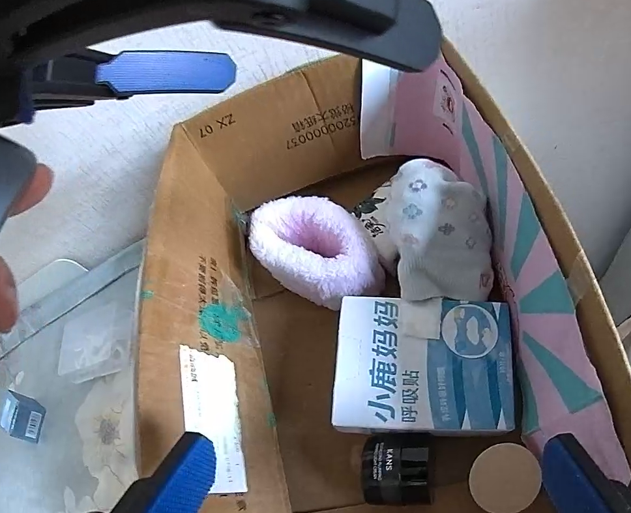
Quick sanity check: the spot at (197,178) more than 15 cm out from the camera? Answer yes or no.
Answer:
Yes
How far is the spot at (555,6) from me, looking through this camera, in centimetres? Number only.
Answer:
19.0
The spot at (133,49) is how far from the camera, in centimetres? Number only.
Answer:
21.0
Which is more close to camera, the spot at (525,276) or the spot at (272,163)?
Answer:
spot at (525,276)
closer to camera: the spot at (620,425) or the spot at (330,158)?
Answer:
spot at (620,425)
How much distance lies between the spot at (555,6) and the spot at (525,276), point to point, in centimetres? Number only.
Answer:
19.0
